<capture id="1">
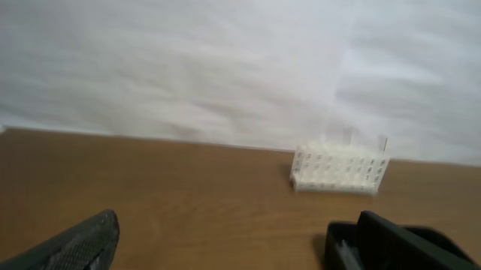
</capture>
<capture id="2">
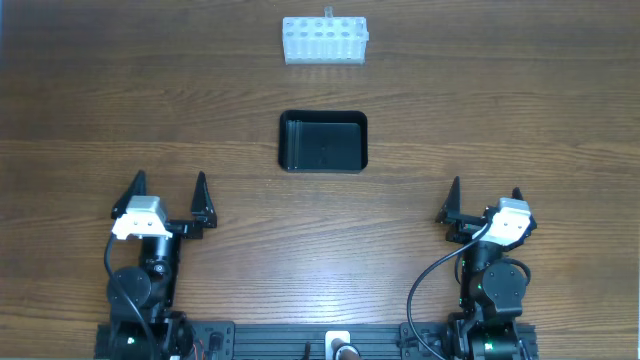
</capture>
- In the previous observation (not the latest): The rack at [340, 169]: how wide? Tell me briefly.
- 9.5 cm, roughly.
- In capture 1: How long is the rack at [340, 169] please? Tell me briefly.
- close to 18.4 cm
